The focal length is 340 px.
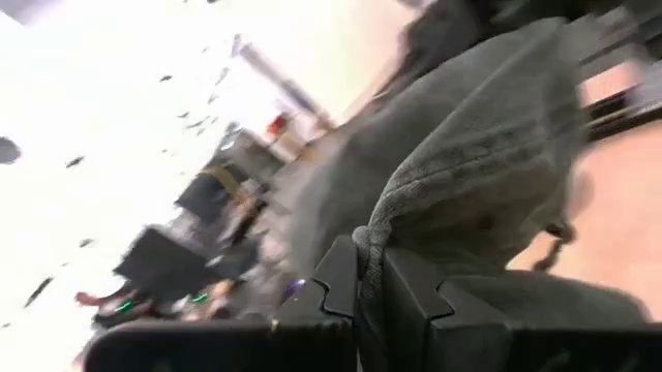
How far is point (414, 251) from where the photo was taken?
10.4 cm

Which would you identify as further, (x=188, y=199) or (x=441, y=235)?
(x=188, y=199)

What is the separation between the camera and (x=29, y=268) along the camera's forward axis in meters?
2.683

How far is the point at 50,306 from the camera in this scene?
269.8 cm

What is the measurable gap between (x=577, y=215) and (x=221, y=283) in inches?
99.76

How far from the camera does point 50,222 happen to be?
279.3 cm

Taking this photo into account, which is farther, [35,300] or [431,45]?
[35,300]

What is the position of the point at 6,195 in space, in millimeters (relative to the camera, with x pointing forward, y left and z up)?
(2672, 2633, -52)

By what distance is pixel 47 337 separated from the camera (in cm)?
266.2

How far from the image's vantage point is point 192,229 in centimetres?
292.4

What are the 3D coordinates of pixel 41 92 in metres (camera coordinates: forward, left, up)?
(2.796, 2.462, 0.818)

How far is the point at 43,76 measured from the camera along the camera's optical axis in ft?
9.167

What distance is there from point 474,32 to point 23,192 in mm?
3664

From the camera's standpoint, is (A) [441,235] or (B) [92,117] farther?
(B) [92,117]

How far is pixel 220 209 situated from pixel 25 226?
5.085 feet

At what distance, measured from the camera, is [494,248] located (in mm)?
115

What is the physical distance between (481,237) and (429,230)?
0.072 ft

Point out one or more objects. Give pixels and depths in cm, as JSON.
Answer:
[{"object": "hat", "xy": [378, 243], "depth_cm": 9.7}]
